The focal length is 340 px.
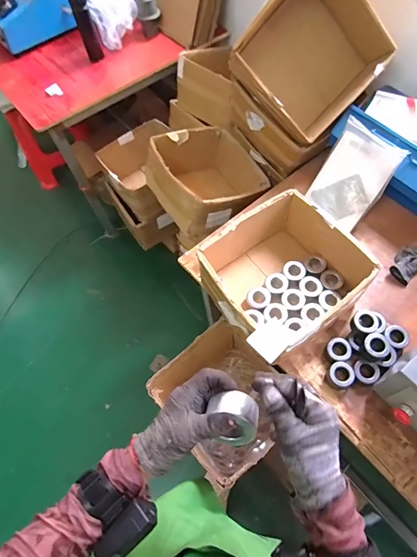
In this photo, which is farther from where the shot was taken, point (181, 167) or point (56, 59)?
point (56, 59)

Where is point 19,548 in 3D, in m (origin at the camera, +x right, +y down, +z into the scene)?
(-0.195, 0.279, 0.346)

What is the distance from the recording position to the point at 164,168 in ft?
3.651

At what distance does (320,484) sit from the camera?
30.3 cm

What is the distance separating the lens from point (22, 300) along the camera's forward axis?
1787 millimetres

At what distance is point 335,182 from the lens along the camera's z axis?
1003mm

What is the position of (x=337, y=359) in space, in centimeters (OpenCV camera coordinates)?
(31.9, 19.9, 80.5)

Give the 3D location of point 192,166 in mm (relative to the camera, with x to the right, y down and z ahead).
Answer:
(-60, -439, 1389)

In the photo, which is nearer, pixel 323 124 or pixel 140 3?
pixel 323 124

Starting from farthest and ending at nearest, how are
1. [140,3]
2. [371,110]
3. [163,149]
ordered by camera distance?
[140,3] > [163,149] > [371,110]

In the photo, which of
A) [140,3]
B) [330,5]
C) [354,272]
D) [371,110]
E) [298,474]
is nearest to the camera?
[298,474]

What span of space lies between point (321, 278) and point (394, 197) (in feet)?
1.220

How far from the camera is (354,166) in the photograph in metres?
0.963

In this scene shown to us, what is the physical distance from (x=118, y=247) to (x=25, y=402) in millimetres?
866

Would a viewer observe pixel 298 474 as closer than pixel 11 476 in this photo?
Yes

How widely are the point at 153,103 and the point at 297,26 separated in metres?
1.370

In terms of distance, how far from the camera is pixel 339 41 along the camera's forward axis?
98.8 centimetres

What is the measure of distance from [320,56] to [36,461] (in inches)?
68.83

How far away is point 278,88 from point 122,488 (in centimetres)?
116.7

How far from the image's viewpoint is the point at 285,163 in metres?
1.103

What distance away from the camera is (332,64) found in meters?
1.031

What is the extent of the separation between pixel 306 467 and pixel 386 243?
0.896 m

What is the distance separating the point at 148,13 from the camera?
1461 millimetres
